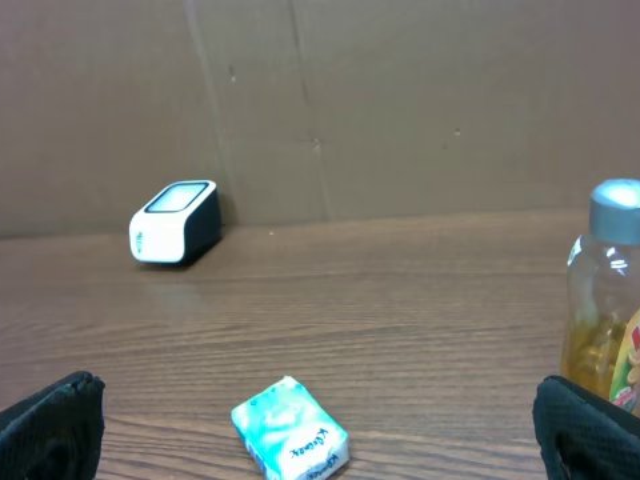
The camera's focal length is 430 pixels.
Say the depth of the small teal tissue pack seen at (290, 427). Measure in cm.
Approximately 28.1 cm.
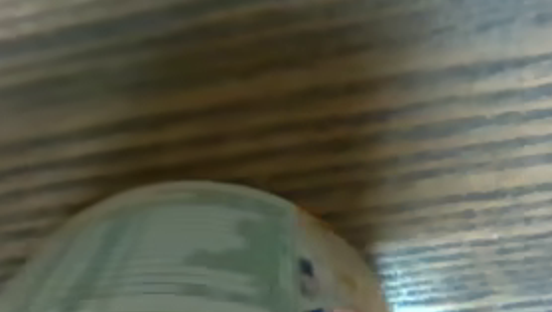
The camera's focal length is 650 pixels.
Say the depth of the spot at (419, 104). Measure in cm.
Approximately 10.2 cm.
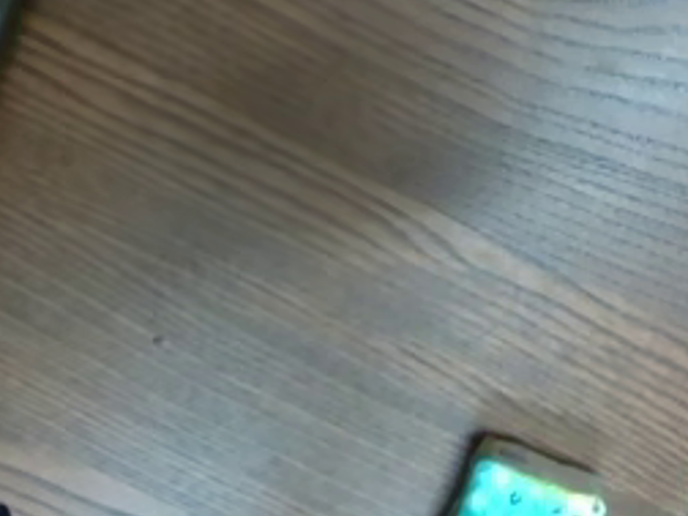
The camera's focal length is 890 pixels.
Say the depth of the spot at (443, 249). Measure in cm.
Approximately 34.0 cm.
